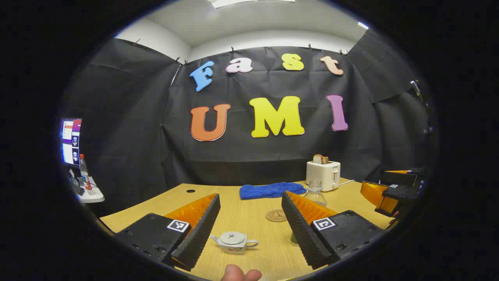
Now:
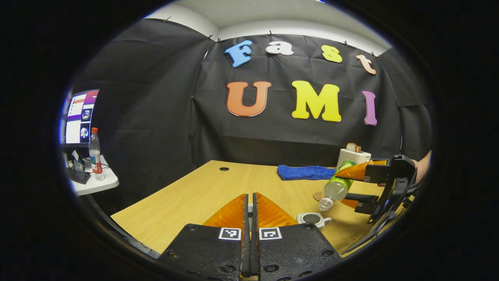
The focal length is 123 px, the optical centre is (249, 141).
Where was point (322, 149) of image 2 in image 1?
[287, 165]
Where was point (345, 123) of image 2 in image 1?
[310, 134]
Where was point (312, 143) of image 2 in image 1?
[275, 160]
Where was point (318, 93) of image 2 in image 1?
[276, 108]
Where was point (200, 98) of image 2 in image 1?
[167, 125]
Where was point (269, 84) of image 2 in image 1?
[228, 106]
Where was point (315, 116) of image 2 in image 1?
[276, 132]
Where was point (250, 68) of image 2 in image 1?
[211, 91]
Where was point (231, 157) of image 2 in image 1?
[200, 180]
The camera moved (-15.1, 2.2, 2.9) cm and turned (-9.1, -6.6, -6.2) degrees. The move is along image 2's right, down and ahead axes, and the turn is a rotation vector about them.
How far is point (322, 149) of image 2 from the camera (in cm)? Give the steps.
Match in image 1: (287, 165)
Lens distortion: too large to triangulate
Estimated depth ≈ 66.2 cm
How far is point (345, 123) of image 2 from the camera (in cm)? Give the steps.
Match in image 1: (310, 134)
Lens distortion: too large to triangulate
Estimated depth ≈ 60.3 cm
